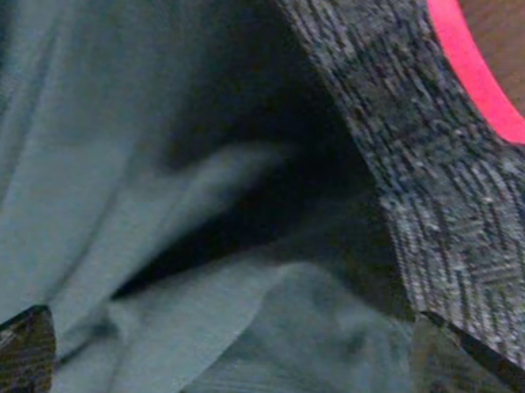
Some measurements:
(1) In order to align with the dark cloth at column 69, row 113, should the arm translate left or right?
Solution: That's left.
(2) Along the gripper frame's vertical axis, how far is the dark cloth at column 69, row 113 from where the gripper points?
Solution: Move 20 millimeters up.
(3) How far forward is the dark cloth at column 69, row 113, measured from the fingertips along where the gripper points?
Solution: Still 112 millimeters.
